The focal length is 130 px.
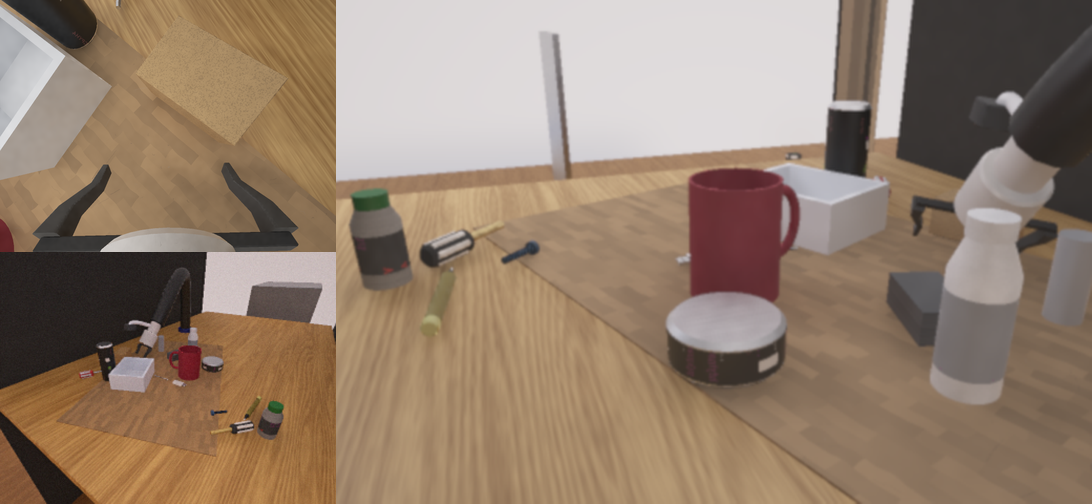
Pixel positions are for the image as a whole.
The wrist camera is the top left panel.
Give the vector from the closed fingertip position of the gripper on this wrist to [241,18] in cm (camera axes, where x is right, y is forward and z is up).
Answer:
(7.6, 2.0, 14.6)

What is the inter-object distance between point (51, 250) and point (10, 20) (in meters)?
0.165

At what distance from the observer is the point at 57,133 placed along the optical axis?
0.122 metres

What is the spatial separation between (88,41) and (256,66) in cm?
17.3

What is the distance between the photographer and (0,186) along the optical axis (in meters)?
0.157

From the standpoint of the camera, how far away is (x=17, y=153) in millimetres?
103

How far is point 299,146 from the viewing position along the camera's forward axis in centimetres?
11.1

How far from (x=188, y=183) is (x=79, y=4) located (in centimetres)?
20.4

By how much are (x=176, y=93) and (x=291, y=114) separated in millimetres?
110

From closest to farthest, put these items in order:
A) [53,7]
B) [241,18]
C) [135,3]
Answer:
[53,7], [241,18], [135,3]

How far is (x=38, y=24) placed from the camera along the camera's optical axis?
11.8 cm

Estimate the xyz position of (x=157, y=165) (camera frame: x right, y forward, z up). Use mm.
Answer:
(-11, 128, -40)

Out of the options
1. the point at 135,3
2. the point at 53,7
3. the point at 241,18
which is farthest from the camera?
the point at 135,3

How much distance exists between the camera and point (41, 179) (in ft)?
0.487

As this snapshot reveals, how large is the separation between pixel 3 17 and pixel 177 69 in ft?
0.490

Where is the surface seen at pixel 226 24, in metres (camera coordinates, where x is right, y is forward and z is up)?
(0.060, 0.130, 0.104)

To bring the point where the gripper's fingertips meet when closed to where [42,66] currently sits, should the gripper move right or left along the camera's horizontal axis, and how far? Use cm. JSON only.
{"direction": "left", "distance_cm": 15.5}

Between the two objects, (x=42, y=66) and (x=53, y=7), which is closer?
(x=53, y=7)

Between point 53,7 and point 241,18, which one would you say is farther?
point 241,18

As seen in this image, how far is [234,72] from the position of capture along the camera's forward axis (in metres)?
0.081

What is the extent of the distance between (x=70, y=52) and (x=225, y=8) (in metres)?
0.186

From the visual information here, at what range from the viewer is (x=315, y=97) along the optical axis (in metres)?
0.112

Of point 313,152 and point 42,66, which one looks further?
point 42,66

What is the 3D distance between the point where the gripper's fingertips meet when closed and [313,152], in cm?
12.8

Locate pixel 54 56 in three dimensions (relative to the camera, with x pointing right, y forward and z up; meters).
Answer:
(-0.082, 0.090, 0.050)

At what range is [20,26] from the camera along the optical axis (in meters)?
0.098
